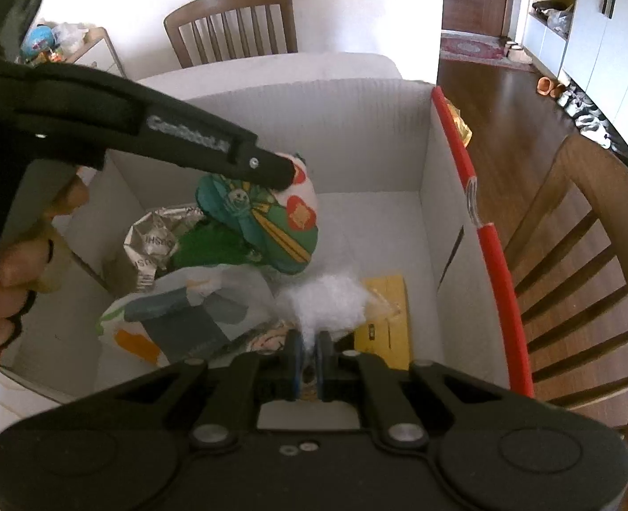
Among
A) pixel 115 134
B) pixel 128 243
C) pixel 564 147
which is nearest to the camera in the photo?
pixel 115 134

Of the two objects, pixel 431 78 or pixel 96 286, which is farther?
pixel 431 78

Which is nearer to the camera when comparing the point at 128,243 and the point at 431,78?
the point at 128,243

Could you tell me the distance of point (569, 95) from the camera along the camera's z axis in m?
1.478

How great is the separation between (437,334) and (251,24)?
3.819ft

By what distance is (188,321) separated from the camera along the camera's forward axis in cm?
18.7

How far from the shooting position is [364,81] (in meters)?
0.199

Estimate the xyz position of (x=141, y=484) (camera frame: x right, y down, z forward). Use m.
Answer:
(-0.027, 0.036, 0.038)

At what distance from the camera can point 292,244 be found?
19.2 centimetres

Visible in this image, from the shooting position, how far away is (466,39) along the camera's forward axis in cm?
205.5

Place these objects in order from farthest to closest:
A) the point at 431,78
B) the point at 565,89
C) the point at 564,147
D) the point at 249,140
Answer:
1. the point at 565,89
2. the point at 431,78
3. the point at 564,147
4. the point at 249,140

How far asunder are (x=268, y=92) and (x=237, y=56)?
3.489 feet

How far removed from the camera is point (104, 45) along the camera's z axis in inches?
36.28

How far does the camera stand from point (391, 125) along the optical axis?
0.741 ft

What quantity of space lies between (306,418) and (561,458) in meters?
0.176

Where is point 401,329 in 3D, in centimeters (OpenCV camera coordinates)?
(4.8, 4.0, 17.3)

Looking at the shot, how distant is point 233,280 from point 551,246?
50.69 inches

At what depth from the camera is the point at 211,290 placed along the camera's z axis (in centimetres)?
18.3

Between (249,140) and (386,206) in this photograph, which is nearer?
(249,140)

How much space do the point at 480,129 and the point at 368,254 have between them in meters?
1.615

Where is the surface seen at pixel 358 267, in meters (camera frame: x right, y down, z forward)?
(0.033, 0.009, 0.247)

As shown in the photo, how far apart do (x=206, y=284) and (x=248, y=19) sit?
3.690ft

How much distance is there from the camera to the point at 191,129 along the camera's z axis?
90mm
